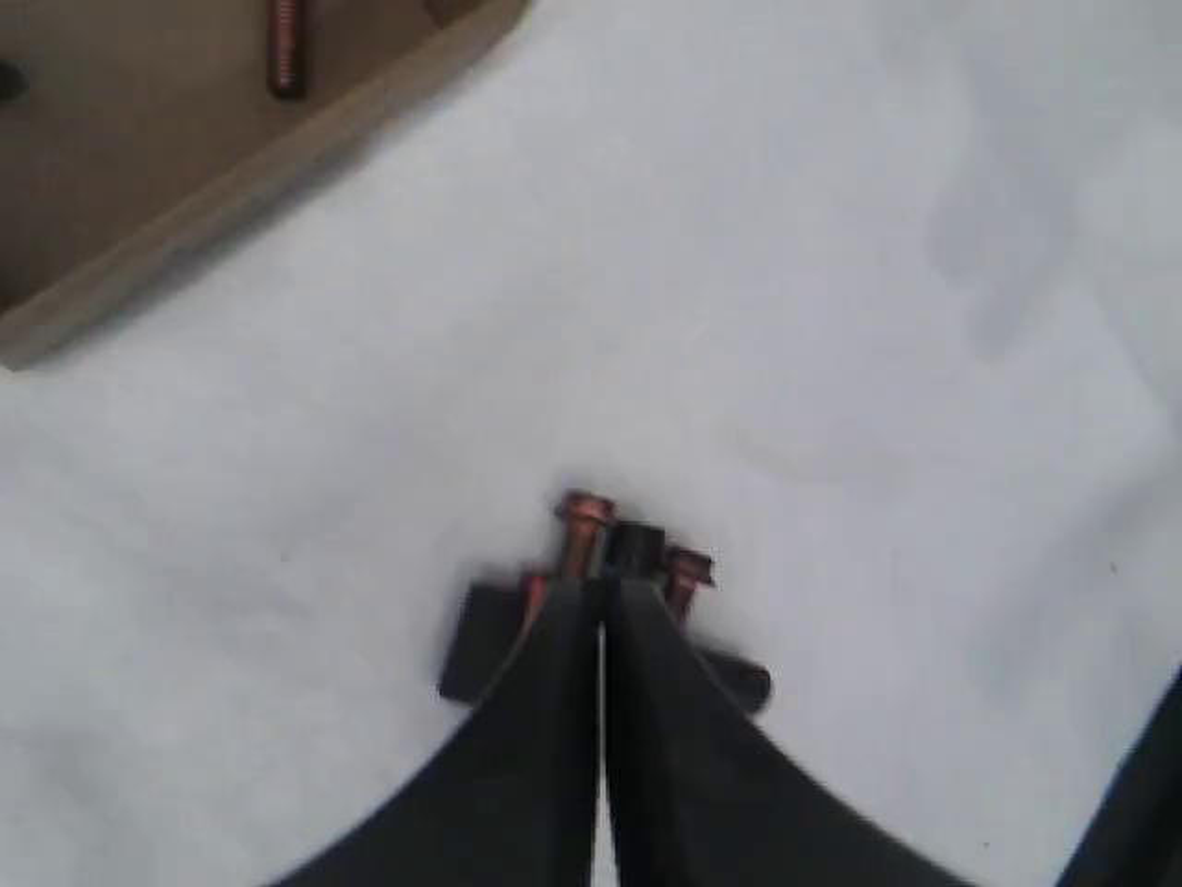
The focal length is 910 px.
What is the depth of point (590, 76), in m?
0.29
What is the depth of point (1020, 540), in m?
0.38
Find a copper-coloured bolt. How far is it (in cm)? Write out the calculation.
Location: (691, 571)
Endpoints: (688, 614), (691, 552)
Apparent size = sqrt((691 - 688)**2 + (614 - 552)**2) = 62 px
Physical size ~ 2.1 cm
Depth = focal length * physical size / apparent size = 910 * 2.1 / 62 = 30.8 cm
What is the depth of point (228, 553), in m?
0.24
